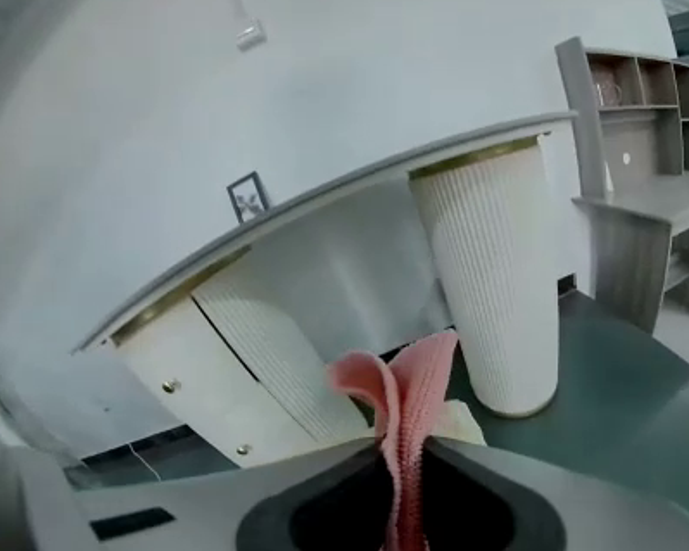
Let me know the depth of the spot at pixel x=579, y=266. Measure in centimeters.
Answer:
about 89.7 centimeters
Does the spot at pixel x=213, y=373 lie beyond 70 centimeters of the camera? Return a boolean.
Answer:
false
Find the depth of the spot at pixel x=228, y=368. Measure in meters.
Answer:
about 0.501 meters
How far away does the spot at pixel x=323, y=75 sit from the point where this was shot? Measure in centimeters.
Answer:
about 75.4 centimeters
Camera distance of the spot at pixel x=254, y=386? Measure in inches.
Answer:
about 20.9 inches
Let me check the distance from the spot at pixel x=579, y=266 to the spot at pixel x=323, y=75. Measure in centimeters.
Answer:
about 129.1 centimeters
